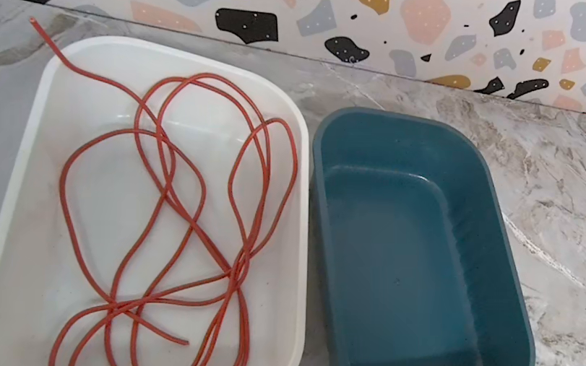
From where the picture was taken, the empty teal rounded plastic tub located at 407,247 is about 44 centimetres away.
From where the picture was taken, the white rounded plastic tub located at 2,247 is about 31 centimetres away.
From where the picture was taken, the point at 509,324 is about 36 centimetres away.
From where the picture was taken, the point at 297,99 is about 50 centimetres away.
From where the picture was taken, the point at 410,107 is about 54 centimetres away.
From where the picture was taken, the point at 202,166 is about 43 centimetres away.
